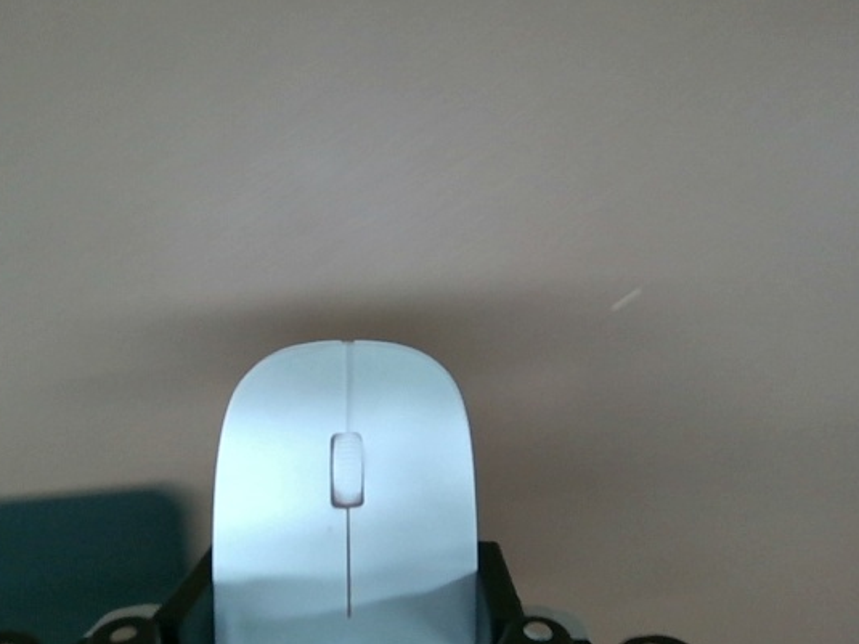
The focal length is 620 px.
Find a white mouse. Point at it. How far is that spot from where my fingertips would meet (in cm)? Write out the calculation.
Where the fingertips would meet: pixel (352, 571), depth ~ 16.4 cm
White mouse: pixel (346, 505), depth ~ 13.9 cm
Ahead = object depth - fingertip depth = 13.9 - 16.4 = -2.5 cm
Right of the fingertips ~ 0.0 cm
Down from the fingertips ~ -2.4 cm
Distance = sqrt(ahead**2 + right**2 + down**2) = sqrt((-2.5)**2 + 0.0**2 + (-2.4)**2) = 3.5 cm
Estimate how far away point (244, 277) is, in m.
0.222
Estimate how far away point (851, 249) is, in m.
0.234
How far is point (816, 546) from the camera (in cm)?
24.9
